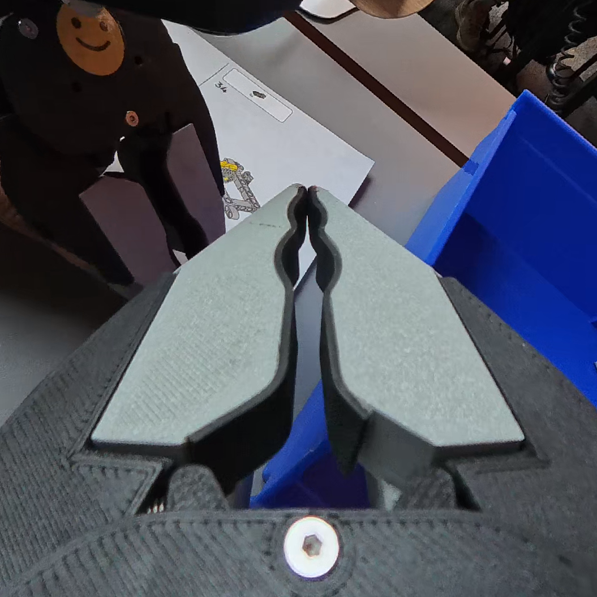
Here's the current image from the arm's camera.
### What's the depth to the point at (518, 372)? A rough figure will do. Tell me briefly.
Approximately 8 centimeters.

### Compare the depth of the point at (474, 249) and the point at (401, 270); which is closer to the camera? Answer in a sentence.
The point at (401, 270) is closest.

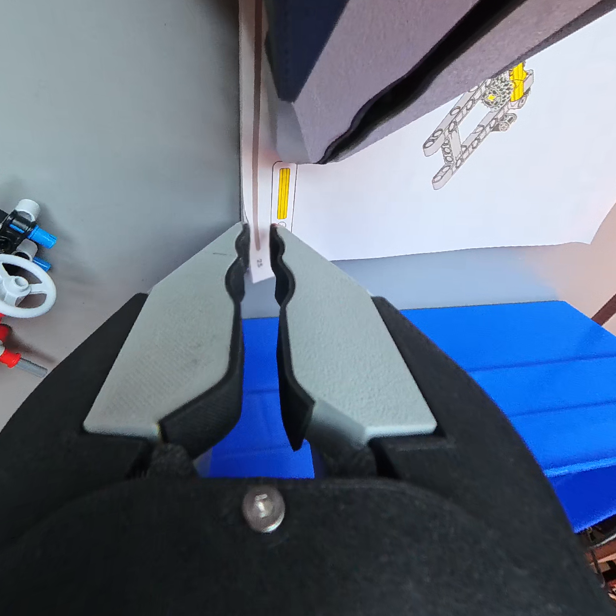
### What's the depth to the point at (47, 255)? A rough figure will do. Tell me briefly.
Approximately 14 centimeters.

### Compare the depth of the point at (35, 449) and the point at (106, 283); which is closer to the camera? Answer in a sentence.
The point at (35, 449) is closest.

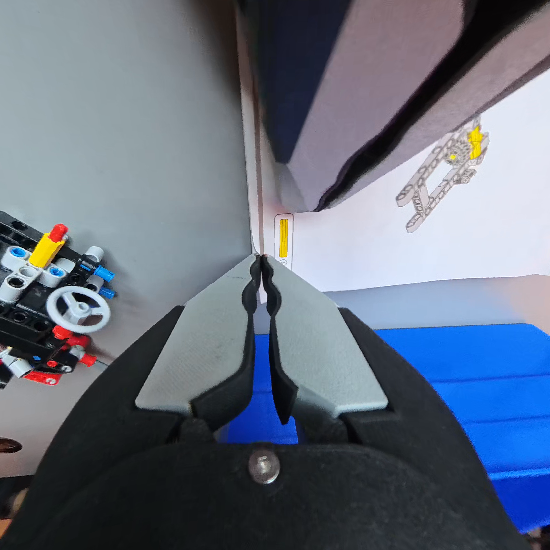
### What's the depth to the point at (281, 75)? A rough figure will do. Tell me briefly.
Approximately 4 centimeters.

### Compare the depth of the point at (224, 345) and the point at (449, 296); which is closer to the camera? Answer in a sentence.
The point at (224, 345) is closest.

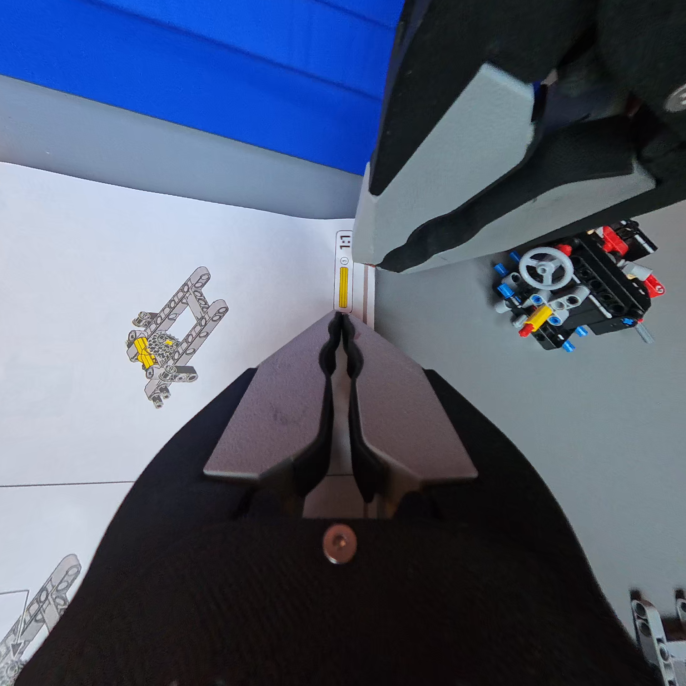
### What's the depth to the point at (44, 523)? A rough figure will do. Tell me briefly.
Approximately 11 centimeters.

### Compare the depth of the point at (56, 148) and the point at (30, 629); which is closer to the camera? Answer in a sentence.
The point at (30, 629) is closest.

